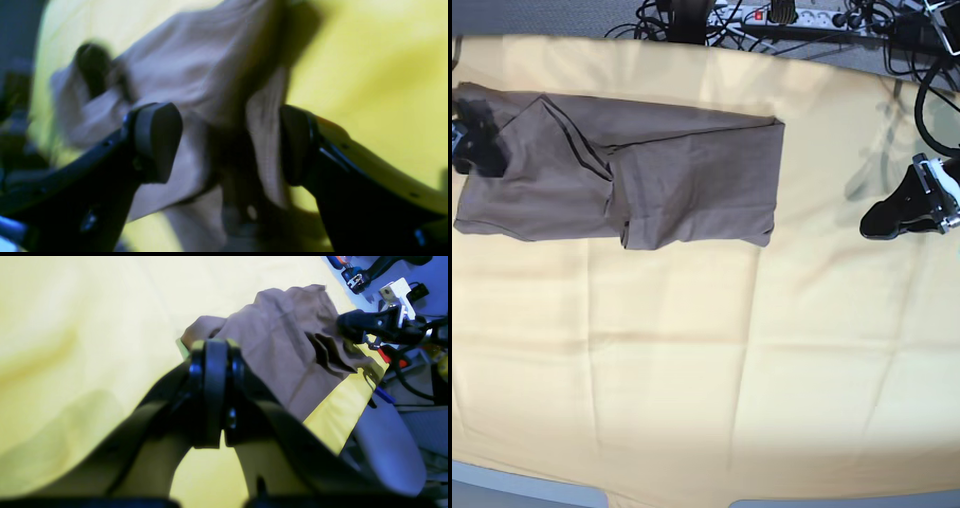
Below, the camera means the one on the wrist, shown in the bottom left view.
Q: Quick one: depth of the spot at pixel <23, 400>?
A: About 15.8 cm
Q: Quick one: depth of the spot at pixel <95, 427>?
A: About 17.8 cm
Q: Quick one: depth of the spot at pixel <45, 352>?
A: About 17.6 cm
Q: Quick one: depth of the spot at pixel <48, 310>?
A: About 18.8 cm
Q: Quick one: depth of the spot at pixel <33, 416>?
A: About 15.8 cm
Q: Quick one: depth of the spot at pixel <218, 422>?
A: About 10.1 cm
